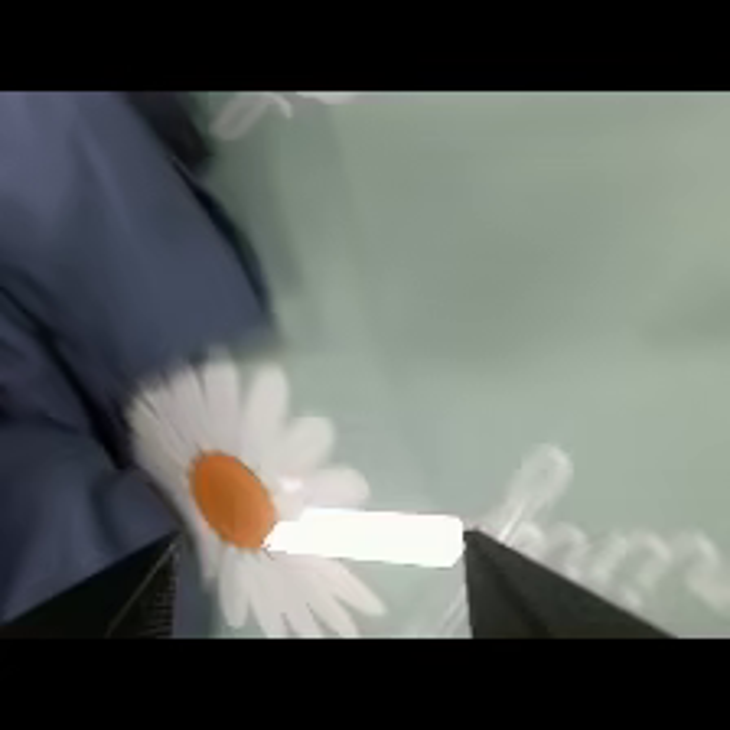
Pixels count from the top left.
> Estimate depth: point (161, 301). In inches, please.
9.9
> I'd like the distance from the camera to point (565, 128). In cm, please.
16.9
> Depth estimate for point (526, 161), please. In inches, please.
6.9
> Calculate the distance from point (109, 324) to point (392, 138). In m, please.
0.132
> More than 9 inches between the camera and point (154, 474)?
Yes.
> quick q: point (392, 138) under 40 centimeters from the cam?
Yes.
